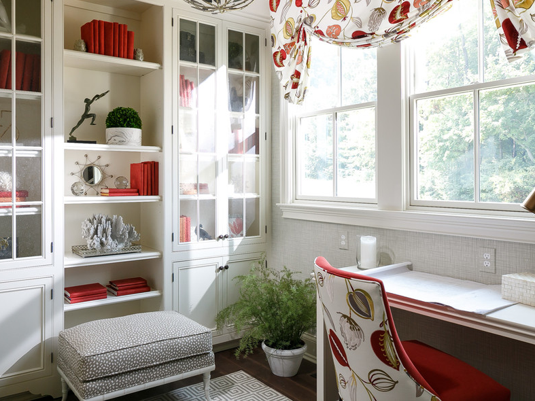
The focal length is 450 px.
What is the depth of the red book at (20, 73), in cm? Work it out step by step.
Edges: (20, 52), (19, 90)
Actual size ≈ 21.9 cm
Size in pixels = sqrt((20 - 19)^2 + (90 - 52)^2) = 38 px
Depth = focal length * actual size / size in pixels = 450 * 21.9 / 38 = 259.3 cm
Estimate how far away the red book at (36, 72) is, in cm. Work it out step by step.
Edges: (38, 54), (35, 91)
Actual size ≈ 21.8 cm
Size in pixels = sqrt((38 - 35)^2 + (91 - 54)^2) = 37 px
Depth = focal length * actual size / size in pixels = 450 * 21.8 / 37 = 265.1 cm
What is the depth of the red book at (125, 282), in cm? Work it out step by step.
Edges: (108, 285), (146, 280)
Actual size ≈ 26.4 cm
Size in pixels = sqrt((146 - 108)^2 + (285 - 280)^2) = 38 px
Depth = focal length * actual size / size in pixels = 450 * 26.4 / 38 = 312.6 cm
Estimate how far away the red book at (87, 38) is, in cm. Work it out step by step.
Edges: (87, 22), (88, 52)
Actual size ≈ 19.6 cm
Size in pixels = sqrt((88 - 87)^2 + (52 - 22)^2) = 30 px
Depth = focal length * actual size / size in pixels = 450 * 19.6 / 30 = 294.0 cm
